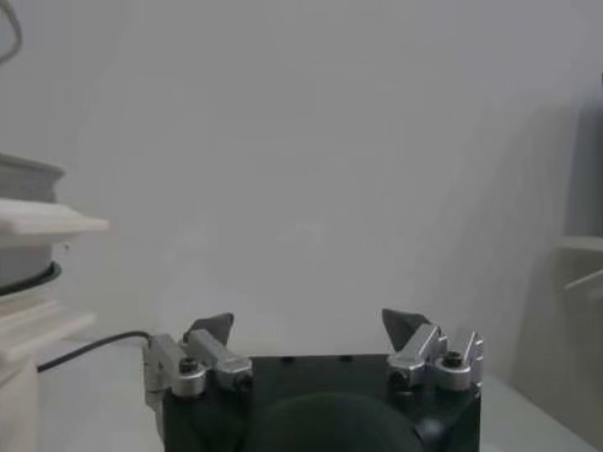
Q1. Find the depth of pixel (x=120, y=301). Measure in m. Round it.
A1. 0.55 m.

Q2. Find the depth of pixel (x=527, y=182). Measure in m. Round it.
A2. 0.63 m.

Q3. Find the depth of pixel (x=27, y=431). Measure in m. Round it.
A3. 0.27 m.

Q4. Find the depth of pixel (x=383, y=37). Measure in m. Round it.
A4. 0.59 m.

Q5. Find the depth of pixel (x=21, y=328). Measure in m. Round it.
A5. 0.20 m.

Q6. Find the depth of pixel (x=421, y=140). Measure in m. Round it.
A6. 0.60 m.

